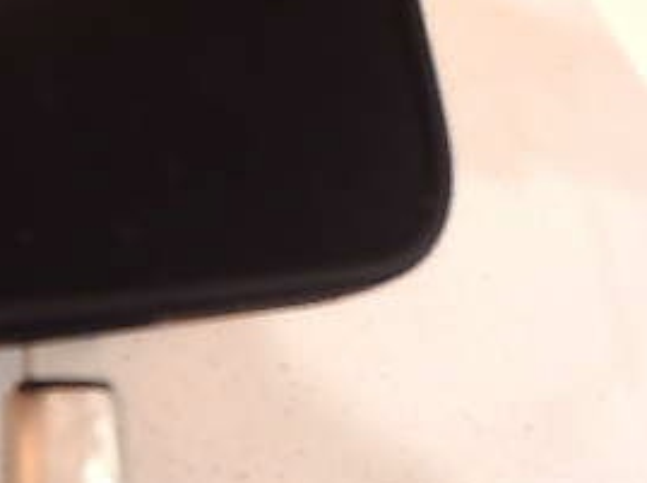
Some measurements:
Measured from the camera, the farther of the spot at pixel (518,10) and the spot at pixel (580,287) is the spot at pixel (518,10).
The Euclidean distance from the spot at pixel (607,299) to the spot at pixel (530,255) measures 0.040 metres.
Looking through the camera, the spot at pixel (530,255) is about 0.363 metres away.
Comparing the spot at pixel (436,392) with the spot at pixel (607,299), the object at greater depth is the spot at pixel (607,299).
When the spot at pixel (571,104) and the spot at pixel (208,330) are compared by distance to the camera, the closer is the spot at pixel (208,330).
